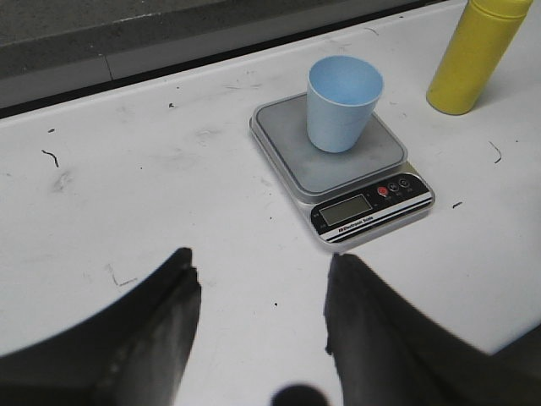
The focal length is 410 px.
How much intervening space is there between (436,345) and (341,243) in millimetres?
343

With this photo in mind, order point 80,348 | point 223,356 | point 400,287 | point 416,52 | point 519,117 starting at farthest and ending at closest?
point 416,52 > point 519,117 > point 400,287 > point 223,356 > point 80,348

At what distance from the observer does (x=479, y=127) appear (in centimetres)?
55.2

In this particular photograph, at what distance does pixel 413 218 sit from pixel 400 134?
5.11 inches

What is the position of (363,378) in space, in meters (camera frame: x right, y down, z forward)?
(0.021, 0.043, 0.093)

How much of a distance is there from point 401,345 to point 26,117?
0.566 m

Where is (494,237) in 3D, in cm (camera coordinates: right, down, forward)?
(24.0, 5.7, 45.0)

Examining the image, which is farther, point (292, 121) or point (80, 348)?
point (292, 121)

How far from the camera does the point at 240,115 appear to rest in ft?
1.785

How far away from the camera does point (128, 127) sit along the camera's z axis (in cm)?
52.1

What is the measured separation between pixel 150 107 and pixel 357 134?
0.274 m

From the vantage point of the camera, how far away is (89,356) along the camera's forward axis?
66 millimetres

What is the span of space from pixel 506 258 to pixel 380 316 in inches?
16.42

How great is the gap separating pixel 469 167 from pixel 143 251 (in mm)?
392

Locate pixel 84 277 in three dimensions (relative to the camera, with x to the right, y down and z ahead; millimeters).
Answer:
(-179, 89, 400)

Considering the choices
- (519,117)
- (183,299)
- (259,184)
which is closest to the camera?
(183,299)

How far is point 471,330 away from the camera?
0.387 m

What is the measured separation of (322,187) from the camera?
17.10 inches

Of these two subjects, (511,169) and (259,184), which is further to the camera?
(511,169)

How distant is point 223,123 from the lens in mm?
533

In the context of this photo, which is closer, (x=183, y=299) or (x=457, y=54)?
(x=183, y=299)

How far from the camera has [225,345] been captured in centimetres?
36.8

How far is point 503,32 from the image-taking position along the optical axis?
0.450 m
